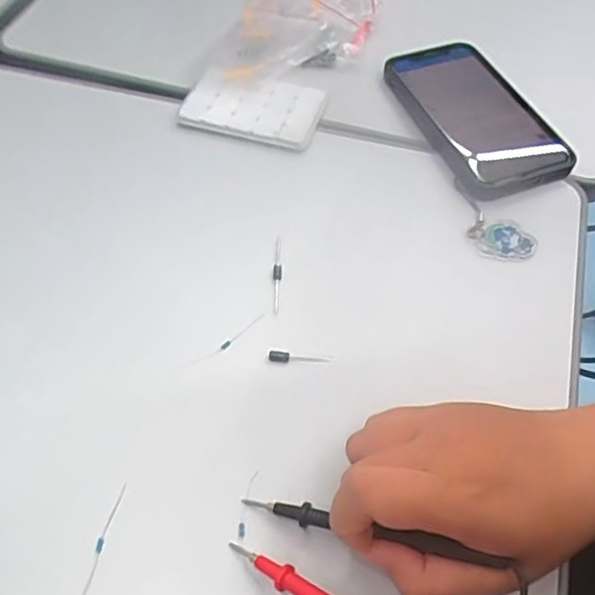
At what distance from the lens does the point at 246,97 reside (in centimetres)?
43.5

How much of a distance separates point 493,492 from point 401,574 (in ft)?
0.176

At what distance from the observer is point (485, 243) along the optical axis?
1.219 feet

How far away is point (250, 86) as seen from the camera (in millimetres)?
440

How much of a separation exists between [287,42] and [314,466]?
329mm

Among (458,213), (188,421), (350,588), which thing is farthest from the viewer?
(458,213)

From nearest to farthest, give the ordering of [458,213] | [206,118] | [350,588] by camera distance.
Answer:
1. [350,588]
2. [458,213]
3. [206,118]

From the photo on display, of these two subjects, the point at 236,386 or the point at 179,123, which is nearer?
the point at 236,386

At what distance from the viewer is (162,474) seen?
29.8 centimetres

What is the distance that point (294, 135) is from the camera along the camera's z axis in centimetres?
41.6

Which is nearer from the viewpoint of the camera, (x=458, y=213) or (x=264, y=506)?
(x=264, y=506)

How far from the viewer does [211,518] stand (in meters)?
0.287

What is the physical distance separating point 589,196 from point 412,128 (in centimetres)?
12.8

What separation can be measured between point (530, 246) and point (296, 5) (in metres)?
0.279

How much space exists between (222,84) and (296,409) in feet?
0.831

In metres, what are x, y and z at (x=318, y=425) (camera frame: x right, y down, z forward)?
(0.011, 0.067, 0.313)

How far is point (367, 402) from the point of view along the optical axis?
327 mm

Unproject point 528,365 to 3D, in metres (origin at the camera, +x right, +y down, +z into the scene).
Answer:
(0.147, 0.043, 0.383)

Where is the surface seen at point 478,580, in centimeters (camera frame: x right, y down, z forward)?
(7.5, 11.7, 24.9)

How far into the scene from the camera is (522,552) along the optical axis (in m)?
0.241

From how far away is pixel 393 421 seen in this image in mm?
282

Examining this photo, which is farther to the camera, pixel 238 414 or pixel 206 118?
pixel 206 118

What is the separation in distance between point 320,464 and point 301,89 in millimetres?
278
